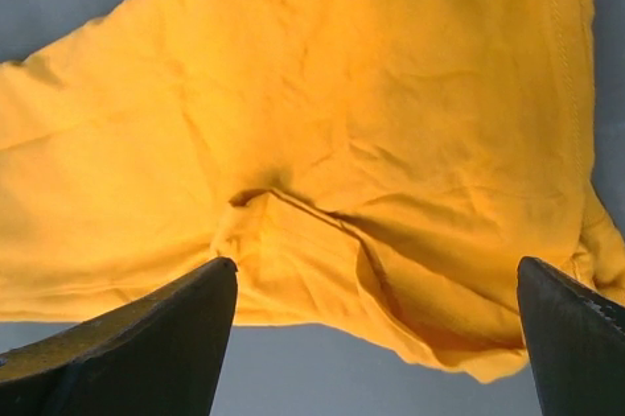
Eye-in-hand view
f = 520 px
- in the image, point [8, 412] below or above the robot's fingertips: Below.
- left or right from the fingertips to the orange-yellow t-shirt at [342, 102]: Left.
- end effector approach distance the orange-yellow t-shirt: 0.084 m.
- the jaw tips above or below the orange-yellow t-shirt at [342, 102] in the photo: Below.
